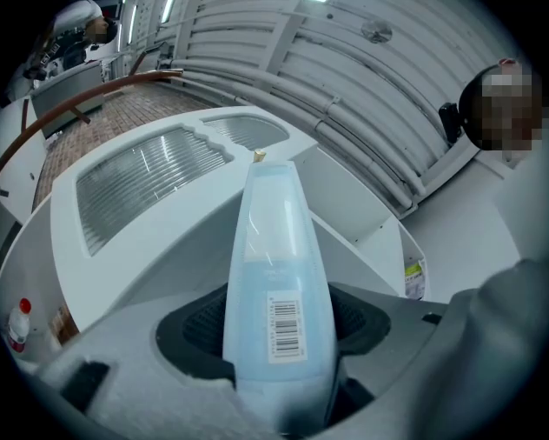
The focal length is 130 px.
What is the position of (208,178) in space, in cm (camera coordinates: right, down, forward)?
(-8.9, -5.5, 16.0)

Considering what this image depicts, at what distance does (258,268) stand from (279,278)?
0.014 meters

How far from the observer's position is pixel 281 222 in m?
0.094

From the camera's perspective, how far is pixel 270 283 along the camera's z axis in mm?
68

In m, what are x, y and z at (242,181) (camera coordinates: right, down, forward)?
(-0.045, -0.055, 0.179)

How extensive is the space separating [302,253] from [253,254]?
0.031 metres

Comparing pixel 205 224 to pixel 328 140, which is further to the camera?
pixel 328 140

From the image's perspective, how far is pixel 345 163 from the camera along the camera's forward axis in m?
0.919

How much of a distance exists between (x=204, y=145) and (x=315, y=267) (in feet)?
0.851

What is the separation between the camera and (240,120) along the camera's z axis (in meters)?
0.318

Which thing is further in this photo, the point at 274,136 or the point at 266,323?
the point at 274,136

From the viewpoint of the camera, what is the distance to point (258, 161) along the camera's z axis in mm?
205

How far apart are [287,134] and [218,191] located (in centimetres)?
32.0

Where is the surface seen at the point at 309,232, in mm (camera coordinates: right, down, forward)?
(25, 9, 91)

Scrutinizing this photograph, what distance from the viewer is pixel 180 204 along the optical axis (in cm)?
12.8

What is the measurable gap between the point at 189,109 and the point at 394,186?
1.896 meters

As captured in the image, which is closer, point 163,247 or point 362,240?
point 163,247

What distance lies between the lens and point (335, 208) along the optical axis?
51.0 centimetres

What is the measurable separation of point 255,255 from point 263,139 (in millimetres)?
294

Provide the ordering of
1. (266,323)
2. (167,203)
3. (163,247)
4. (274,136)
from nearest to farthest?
(266,323)
(163,247)
(167,203)
(274,136)

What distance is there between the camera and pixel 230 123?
28.5cm

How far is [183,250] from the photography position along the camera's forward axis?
126mm

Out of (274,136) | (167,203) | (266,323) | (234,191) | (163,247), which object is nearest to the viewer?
(266,323)
